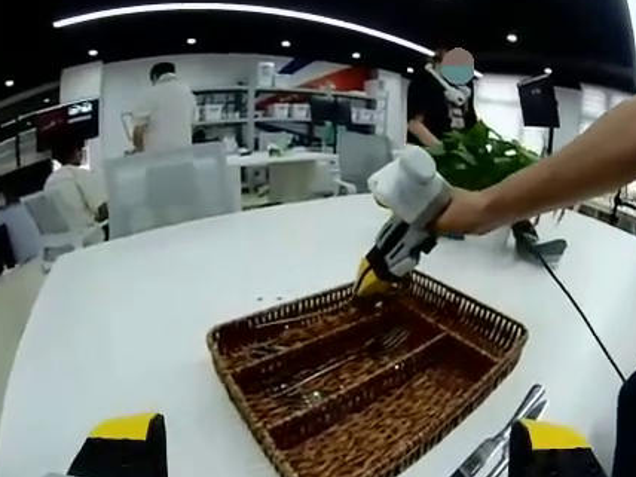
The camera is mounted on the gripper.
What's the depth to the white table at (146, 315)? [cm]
approximately 45.9cm
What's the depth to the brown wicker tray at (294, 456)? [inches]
approximately 9.3in
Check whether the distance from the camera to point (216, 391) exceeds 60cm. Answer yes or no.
no
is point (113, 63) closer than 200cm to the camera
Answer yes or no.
no
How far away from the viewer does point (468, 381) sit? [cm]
approximately 31.5cm
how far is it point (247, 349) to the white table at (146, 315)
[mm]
approximately 212mm
